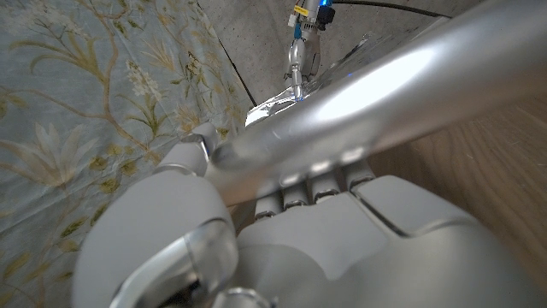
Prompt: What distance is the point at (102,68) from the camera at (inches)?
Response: About 16.4 inches.

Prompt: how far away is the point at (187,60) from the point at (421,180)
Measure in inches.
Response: About 28.1 inches apart.

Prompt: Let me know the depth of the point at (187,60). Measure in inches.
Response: That's 25.7 inches.

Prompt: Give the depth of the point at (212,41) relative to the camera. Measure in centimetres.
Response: 79.6 centimetres or so.

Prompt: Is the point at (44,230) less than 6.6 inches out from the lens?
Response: No

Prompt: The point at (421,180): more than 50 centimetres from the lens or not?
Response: No

